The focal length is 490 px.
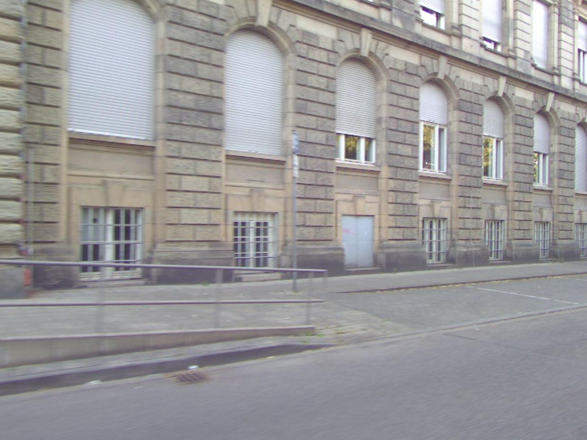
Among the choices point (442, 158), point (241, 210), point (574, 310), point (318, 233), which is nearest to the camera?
point (574, 310)

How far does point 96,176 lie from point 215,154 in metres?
2.65

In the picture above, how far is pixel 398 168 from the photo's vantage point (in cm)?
1480

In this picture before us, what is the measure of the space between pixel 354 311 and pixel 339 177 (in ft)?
19.8

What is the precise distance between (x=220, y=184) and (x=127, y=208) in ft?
7.10

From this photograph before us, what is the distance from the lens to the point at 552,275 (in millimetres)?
14841

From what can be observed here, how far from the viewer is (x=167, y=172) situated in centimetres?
1015

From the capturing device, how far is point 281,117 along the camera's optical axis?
12.4 meters

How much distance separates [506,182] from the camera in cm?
1894

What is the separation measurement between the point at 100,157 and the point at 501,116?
1524cm

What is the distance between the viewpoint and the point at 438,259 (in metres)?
16.1

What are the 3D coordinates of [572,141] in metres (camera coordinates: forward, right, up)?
(22.93, 12.43, 3.40)

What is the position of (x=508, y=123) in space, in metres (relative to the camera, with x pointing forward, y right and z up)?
(18.94, 8.01, 3.48)

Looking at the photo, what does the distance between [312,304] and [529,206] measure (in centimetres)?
1484

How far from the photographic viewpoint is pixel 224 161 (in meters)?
11.4

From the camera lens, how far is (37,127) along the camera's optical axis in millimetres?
8533

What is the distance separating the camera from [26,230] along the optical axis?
8378 millimetres

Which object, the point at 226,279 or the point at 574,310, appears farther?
the point at 226,279

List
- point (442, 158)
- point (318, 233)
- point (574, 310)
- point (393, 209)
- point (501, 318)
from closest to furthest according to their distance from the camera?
point (501, 318) → point (574, 310) → point (318, 233) → point (393, 209) → point (442, 158)

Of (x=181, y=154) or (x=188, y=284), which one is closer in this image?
(x=188, y=284)

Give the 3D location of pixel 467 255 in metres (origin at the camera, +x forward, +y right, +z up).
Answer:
(17.06, 5.85, -1.14)

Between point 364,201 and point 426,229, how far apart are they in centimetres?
326

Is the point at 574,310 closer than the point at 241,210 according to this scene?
Yes
